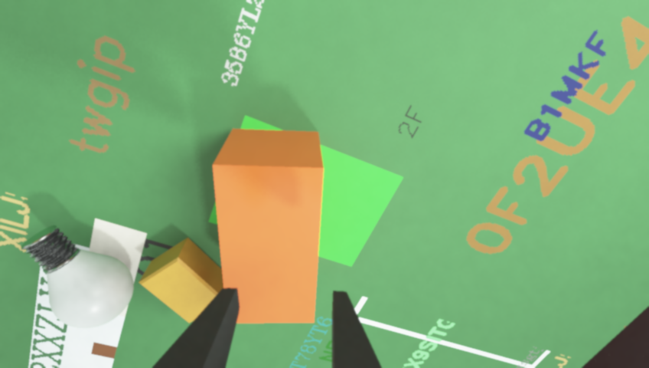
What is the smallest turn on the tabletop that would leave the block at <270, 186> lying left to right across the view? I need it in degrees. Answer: 87 deg
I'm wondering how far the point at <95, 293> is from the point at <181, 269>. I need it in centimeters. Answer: 3cm
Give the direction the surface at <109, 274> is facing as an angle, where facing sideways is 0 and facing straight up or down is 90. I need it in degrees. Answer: 10 deg
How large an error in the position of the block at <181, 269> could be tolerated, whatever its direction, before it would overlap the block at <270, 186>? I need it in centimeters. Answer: 1cm
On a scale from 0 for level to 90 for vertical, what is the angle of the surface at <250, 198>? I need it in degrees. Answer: 0 deg
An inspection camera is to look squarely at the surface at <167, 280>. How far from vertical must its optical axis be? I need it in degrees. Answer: 0 deg
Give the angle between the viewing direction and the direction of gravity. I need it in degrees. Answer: 27 deg
